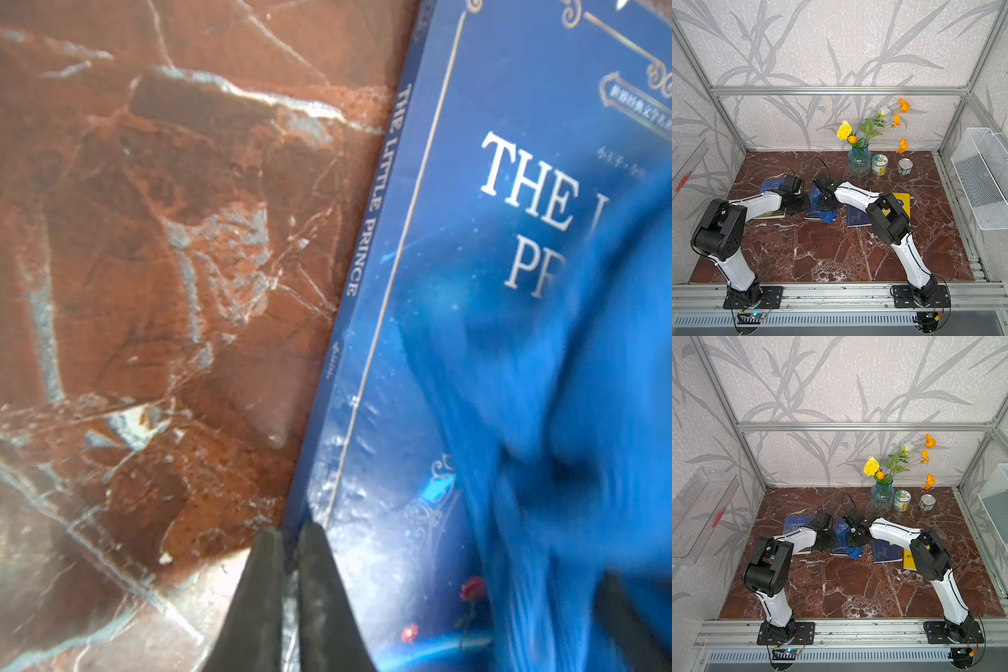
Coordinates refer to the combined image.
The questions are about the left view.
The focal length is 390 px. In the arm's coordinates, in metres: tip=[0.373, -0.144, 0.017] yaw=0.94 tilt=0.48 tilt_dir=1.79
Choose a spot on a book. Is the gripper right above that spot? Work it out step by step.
Book: pixel (445, 252)
Spot straight below the gripper: (280, 523)
Offset right in the image ≈ 0.046 m
Offset up in the image ≈ 0.067 m
Image right, in the arm's axes = (cos(yaw), sin(yaw)) = (cos(0.94), sin(0.94)) = (0.590, 0.808)
Image up, in the arm's axes = (-sin(yaw), cos(yaw)) = (-0.808, 0.590)
Move = offset right × image right + offset up × image up = 0.046 × (0.590, 0.808) + 0.067 × (-0.808, 0.590) = (-0.027, 0.077) m
Target = tip + move = (0.373, -0.144) + (-0.027, 0.077) = (0.346, -0.067) m
Distance to move = √((-0.027)² + 0.077²) = 0.082 m
Lined up (within 0.02 m)? 0.082 ≥ 0.02, so no
